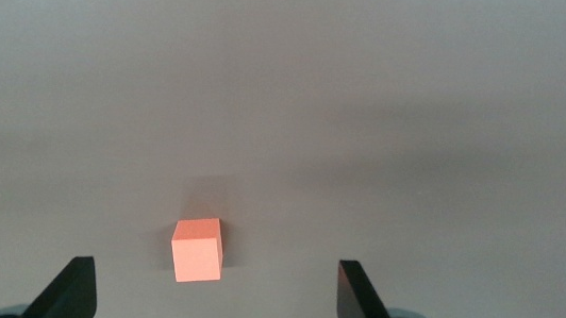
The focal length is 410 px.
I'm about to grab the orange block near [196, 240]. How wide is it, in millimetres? 65 millimetres
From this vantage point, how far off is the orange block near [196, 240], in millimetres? 544 millimetres
